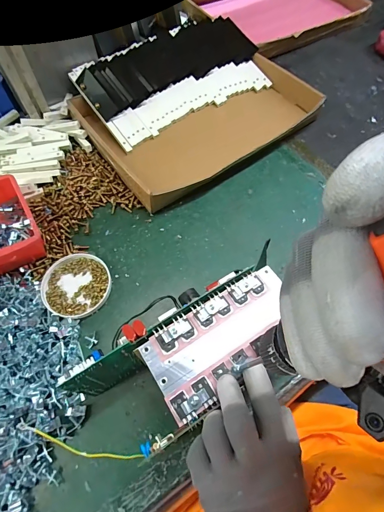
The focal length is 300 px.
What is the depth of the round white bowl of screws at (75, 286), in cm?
45.7
